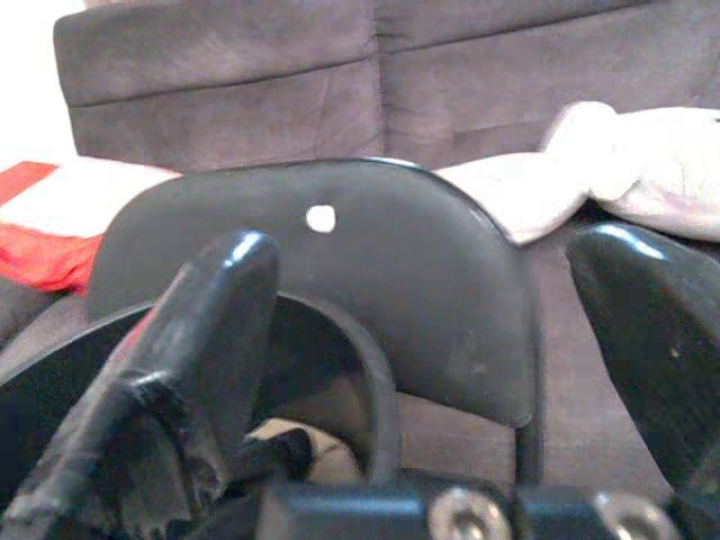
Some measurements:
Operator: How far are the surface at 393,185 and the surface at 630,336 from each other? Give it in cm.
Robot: 27.2 cm
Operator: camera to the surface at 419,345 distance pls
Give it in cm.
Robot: 34.3 cm
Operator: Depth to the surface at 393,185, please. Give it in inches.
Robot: 13.4 in
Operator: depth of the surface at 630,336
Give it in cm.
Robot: 7.9 cm
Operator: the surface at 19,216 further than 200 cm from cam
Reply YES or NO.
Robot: NO
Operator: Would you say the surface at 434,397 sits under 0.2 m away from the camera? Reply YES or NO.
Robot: NO
